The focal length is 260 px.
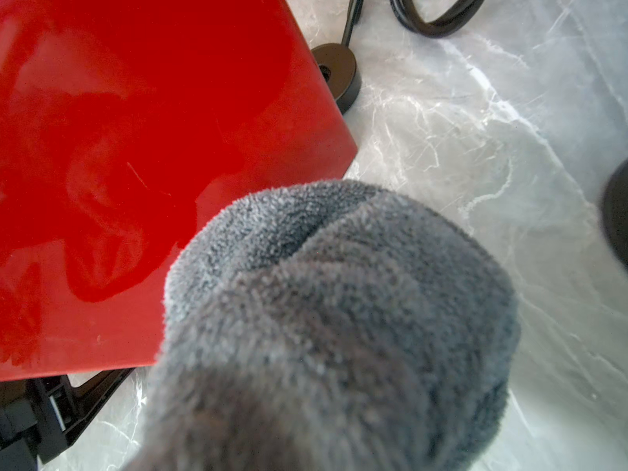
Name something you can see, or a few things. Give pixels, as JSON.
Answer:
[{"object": "glossy red panel", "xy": [84, 162]}, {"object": "cloth", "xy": [329, 326]}]

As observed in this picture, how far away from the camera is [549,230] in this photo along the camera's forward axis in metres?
0.16

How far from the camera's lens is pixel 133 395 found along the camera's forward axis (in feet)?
0.74

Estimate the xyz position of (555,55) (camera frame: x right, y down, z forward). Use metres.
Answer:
(0.149, -0.104, 0.177)

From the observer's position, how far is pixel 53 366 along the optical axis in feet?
0.33

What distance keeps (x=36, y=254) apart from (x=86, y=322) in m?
0.03

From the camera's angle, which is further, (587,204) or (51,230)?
(587,204)

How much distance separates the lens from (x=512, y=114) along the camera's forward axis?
0.18 metres

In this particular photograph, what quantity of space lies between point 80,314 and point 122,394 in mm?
190

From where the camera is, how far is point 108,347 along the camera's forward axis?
11.1 cm

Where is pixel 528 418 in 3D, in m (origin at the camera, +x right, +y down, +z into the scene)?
(0.105, 0.084, 0.143)

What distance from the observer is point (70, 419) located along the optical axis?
17.1 centimetres

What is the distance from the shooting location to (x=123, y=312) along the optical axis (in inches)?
4.28

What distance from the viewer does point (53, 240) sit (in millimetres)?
83

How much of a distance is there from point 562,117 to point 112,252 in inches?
9.61

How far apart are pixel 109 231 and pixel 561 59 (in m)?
0.26

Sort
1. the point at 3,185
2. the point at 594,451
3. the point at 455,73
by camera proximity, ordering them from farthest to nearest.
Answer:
the point at 455,73 > the point at 594,451 > the point at 3,185

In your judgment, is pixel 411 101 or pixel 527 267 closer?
pixel 527 267
